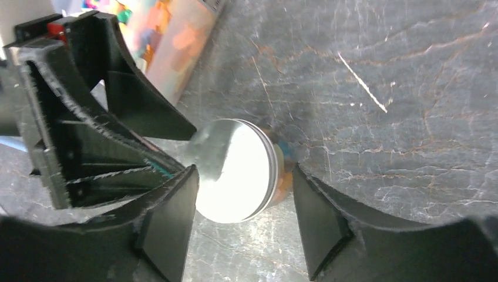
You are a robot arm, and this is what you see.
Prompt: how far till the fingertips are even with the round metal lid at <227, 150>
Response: 3.7 cm more.

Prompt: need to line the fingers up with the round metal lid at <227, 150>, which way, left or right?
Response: The answer is left.

